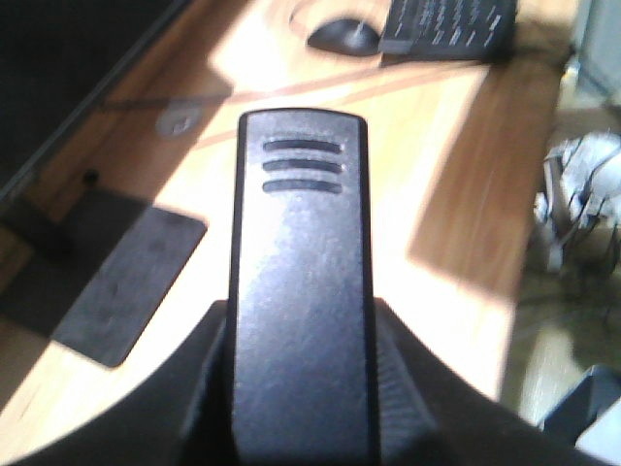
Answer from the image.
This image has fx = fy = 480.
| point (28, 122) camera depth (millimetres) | 376 |
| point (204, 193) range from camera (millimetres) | 552 |
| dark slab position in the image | (448, 23) |
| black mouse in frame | Y |
